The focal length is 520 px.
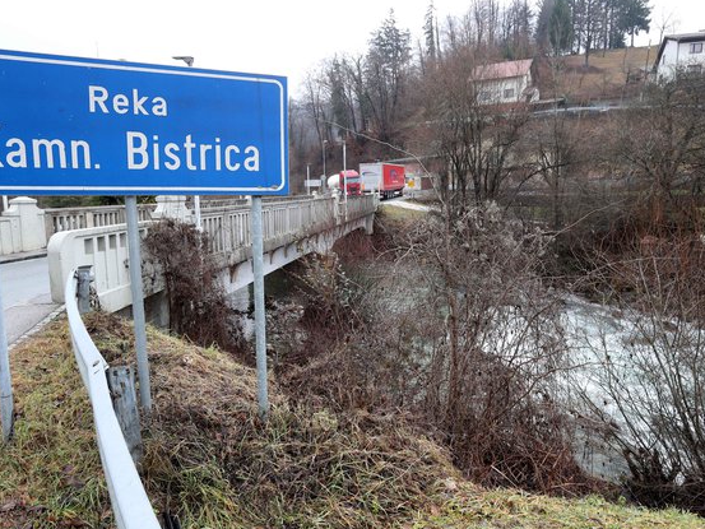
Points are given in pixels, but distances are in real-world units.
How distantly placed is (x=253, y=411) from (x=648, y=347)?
611 cm

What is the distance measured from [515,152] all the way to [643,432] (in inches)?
902

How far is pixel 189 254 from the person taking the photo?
9.49 metres

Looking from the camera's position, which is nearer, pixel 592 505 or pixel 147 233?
pixel 592 505

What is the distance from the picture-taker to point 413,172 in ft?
180

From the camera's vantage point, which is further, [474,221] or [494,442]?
[474,221]

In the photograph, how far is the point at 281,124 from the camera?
318 centimetres

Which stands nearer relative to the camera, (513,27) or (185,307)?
(185,307)

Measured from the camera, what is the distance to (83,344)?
101 inches

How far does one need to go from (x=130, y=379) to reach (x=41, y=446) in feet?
3.62

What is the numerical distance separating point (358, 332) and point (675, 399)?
4395 mm

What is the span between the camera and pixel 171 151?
115 inches

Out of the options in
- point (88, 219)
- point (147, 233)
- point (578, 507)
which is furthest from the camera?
point (88, 219)

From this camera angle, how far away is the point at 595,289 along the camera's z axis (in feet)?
28.4

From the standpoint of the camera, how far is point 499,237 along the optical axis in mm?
7571

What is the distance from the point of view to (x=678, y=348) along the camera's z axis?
265 inches

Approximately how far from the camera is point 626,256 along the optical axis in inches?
391

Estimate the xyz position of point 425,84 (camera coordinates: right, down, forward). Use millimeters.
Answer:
(4365, -10834, 31364)

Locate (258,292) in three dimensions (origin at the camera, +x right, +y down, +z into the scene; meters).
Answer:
(-0.61, 0.18, 3.35)

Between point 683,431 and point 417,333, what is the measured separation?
3.49 meters

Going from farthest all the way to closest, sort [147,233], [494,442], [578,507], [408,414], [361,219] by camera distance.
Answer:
[361,219]
[147,233]
[494,442]
[408,414]
[578,507]

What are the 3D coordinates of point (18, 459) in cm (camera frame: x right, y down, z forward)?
(-194, 114, 295)

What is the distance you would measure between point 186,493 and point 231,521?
29 centimetres
